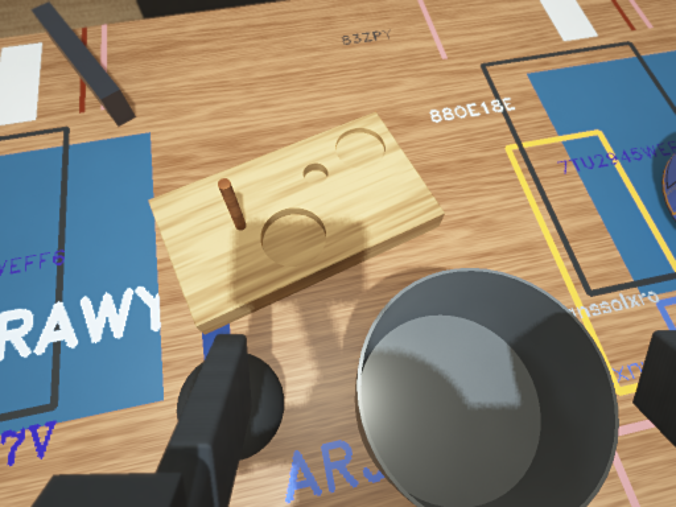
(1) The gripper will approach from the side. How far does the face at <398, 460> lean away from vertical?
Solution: ~90 degrees.
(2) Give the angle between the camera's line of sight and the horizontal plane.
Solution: ~66 degrees.
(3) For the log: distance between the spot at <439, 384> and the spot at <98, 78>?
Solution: ~248 mm.
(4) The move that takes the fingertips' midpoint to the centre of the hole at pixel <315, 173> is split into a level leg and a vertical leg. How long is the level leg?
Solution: ~122 mm.
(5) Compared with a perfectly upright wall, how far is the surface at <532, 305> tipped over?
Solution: ~1 degree.
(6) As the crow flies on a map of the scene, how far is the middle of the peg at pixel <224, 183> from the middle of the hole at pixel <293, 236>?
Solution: ~27 mm.
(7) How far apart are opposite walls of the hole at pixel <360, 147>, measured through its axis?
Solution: ~27 mm.
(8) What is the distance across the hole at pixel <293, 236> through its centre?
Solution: ~33 mm.
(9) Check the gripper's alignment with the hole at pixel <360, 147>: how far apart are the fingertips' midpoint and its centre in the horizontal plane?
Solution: ~133 mm.
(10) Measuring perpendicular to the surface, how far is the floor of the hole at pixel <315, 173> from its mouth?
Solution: ~7 mm.
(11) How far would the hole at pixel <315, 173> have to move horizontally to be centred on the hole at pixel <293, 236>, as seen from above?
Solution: ~39 mm.
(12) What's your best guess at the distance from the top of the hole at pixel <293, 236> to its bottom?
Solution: ~7 mm.
